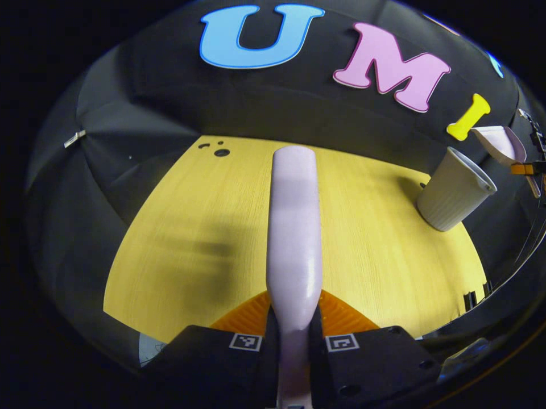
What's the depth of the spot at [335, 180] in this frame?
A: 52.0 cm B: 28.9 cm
A
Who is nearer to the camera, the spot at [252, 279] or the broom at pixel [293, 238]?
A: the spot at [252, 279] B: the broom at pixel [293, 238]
B
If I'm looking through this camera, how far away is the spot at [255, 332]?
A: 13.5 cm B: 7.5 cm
B
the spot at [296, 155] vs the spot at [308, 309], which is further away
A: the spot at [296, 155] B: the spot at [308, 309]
A
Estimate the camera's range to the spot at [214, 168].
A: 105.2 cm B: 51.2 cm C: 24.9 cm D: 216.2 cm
B
